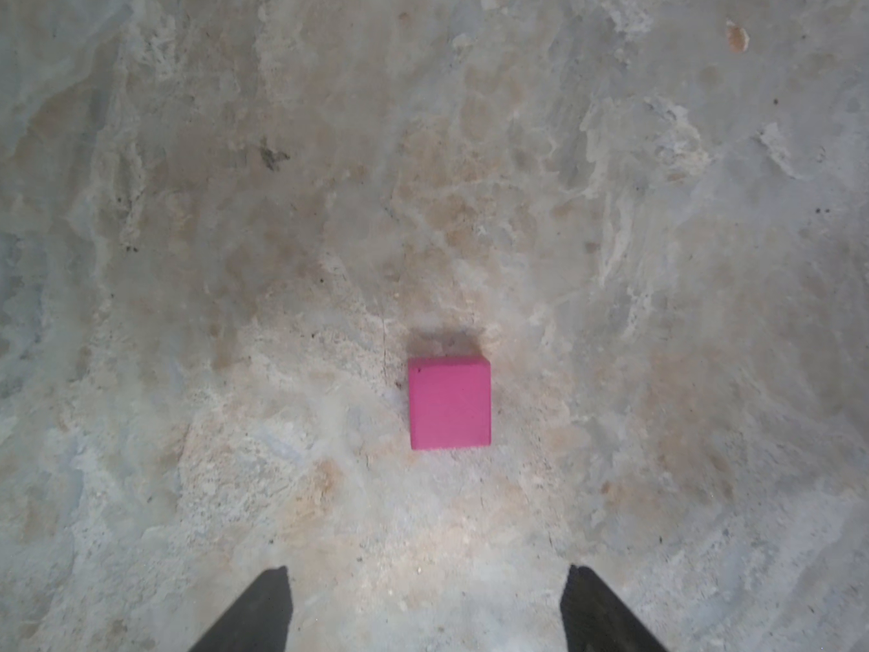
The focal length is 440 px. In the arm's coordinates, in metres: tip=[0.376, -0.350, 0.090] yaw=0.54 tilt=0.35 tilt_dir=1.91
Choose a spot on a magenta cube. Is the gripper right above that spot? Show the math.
Magenta cube: at (450, 404)
Going straight down, the gripper lands at: (412, 448)
Offset right in the image ≈ 0.012 m
Offset up in the image ≈ 0.021 m
Image right, in the arm's axes = (cos(yaw), sin(yaw)) = (cos(0.54), sin(0.54)) = (0.858, 0.514)
Image up, in the arm's axes = (-sin(yaw), cos(yaw)) = (-0.514, 0.858)
Move = offset right * image right + offset up * image up = 0.012 * (0.858, 0.514) + 0.021 * (-0.514, 0.858) = (0.000, 0.024) m
Goal = tip + move = (0.376, -0.350) + (0.000, 0.024) = (0.376, -0.326) m
Length of the move = sqrt(0.000^2 + 0.024^2) = 0.024 m
Lined up (within 0.02 m)? 0.024 >= 0.02, so no
